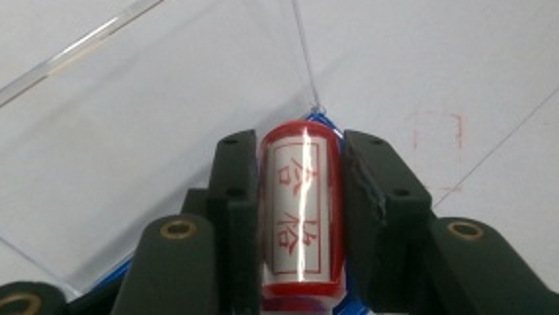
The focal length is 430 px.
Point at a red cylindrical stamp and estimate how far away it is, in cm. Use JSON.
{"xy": [301, 290], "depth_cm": 9.9}
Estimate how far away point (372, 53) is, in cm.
23.1
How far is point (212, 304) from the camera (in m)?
0.065
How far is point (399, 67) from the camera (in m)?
0.228
